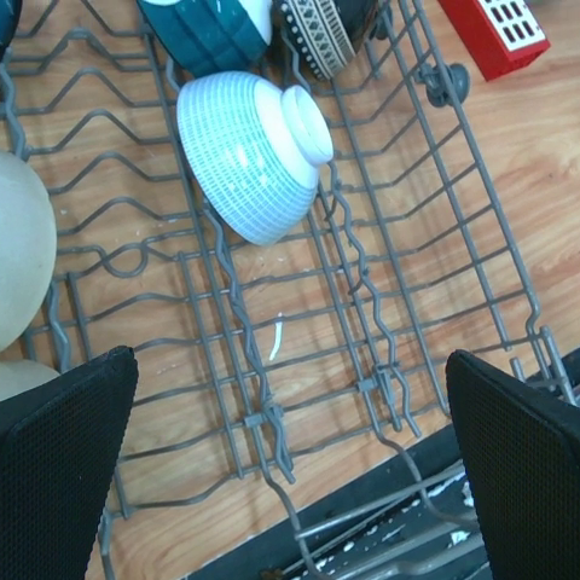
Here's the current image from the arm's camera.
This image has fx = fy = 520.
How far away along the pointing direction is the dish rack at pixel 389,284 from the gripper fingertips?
184 millimeters
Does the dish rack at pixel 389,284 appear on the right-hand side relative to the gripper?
Yes
